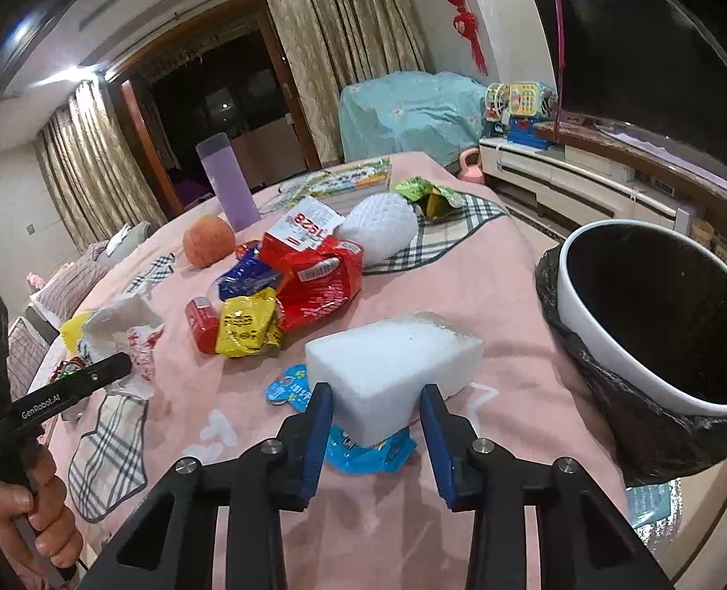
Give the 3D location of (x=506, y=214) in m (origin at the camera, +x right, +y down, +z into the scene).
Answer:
(0.161, -0.094, 0.297)

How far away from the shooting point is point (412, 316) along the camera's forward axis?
0.164 m

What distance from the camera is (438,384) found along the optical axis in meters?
0.127

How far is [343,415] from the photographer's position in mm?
113

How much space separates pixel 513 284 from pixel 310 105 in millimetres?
2407

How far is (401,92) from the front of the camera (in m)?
1.581

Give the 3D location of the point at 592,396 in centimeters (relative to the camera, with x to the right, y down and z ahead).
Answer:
(12.3, 5.2, 11.4)

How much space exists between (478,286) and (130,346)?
0.865ft

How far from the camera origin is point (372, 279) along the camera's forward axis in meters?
0.262

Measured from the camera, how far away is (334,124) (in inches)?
83.69

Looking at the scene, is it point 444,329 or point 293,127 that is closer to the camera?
point 444,329

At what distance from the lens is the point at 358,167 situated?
0.516 metres

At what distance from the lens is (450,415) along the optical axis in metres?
0.091

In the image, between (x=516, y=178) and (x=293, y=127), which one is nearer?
(x=516, y=178)

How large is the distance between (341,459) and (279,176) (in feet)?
13.097

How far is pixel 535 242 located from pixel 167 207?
287.4 centimetres

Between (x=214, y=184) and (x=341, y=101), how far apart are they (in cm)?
198.0

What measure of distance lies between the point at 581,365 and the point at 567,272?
64 millimetres

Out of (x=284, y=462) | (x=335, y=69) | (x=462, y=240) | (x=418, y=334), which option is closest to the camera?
(x=284, y=462)

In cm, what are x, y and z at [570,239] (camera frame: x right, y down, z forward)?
(15.6, -4.6, 18.0)

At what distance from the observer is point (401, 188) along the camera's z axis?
1.185 ft

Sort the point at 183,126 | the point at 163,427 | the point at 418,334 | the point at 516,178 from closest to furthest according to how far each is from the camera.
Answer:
the point at 418,334 < the point at 163,427 < the point at 516,178 < the point at 183,126

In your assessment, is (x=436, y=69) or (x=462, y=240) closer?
(x=462, y=240)
